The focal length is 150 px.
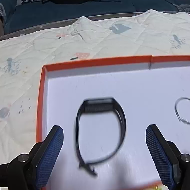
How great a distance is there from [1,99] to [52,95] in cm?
10.1

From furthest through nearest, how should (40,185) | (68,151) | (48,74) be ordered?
(48,74), (68,151), (40,185)

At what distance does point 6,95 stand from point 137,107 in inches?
8.76

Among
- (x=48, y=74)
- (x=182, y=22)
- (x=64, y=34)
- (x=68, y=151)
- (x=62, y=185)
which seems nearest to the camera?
(x=62, y=185)

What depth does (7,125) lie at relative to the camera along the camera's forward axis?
0.21 m

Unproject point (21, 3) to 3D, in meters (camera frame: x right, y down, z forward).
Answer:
(-0.784, -0.927, 1.240)

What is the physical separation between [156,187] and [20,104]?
0.23m

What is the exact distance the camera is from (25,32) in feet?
1.20

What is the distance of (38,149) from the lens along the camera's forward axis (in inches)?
3.47

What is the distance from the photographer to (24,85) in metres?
0.25

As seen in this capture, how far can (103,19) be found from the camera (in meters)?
0.38

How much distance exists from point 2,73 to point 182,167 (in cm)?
32.0

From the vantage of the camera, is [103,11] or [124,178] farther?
[103,11]

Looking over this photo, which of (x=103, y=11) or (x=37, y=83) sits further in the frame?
(x=103, y=11)

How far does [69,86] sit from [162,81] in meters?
0.16

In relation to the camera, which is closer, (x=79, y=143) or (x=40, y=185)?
(x=40, y=185)

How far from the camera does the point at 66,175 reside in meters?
0.17

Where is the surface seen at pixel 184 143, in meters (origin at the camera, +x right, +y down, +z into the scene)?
(0.129, 0.073, 0.187)

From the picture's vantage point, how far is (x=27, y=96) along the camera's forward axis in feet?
0.77

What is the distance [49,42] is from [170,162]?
32.4 centimetres

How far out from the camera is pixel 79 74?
253 mm

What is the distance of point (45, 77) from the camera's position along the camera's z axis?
9.14 inches

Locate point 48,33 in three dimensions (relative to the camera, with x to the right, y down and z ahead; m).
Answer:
(-0.115, -0.147, 0.337)
